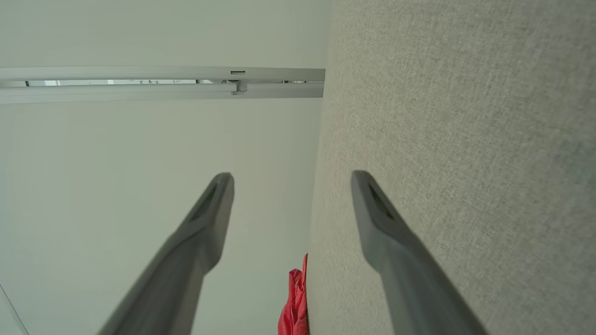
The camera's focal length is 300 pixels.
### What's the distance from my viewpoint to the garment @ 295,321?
In this image, the depth of the garment @ 295,321 is roughly 0.583 m.

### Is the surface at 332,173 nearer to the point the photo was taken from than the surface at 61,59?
yes

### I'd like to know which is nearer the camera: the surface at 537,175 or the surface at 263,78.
Depth-wise, of the surface at 537,175 and the surface at 263,78, the nearer is the surface at 537,175.

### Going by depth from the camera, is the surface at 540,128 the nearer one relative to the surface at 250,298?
yes

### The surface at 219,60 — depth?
The surface at 219,60 has a depth from the camera of 0.638 m.

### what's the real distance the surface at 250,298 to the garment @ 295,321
A string stretched from the surface at 250,298 to the garment @ 295,321 would measure 0.443 m.

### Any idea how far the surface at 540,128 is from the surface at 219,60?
Measured in 3D, the distance from the surface at 540,128 to the surface at 219,60 is 0.624 m.

